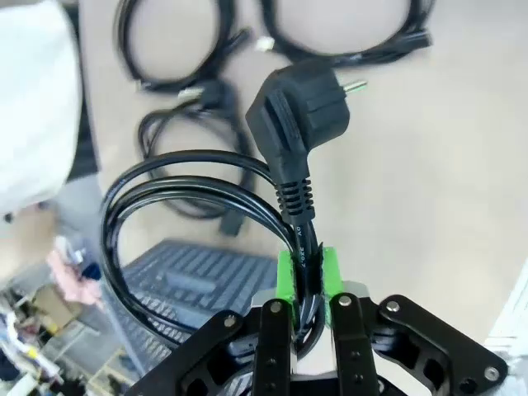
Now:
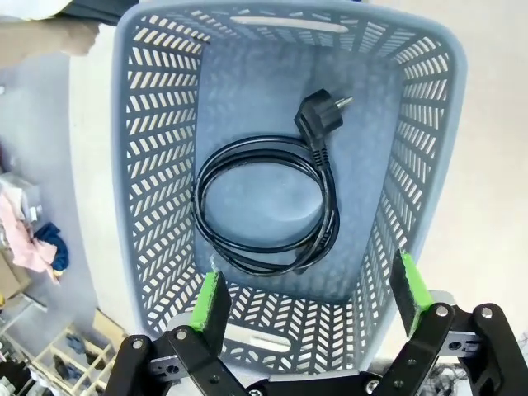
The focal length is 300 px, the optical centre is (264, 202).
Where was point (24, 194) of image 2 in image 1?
[68, 241]
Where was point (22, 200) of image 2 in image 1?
[67, 247]
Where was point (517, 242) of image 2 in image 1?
hidden
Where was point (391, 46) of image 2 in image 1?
[250, 285]
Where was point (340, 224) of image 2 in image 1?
hidden
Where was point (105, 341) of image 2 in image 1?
hidden
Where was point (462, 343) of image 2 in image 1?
on the gripper
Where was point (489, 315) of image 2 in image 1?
on the gripper
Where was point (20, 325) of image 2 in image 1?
[75, 347]
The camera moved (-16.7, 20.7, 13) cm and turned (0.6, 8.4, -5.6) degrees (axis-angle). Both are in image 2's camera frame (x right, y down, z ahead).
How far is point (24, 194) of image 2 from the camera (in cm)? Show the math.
In image 1: (68, 241)
Lens distortion: too large to triangulate
Depth ≈ 160.1 cm
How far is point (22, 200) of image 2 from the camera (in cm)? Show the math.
In image 1: (67, 247)
Lens distortion: too large to triangulate
Depth ≈ 158.9 cm
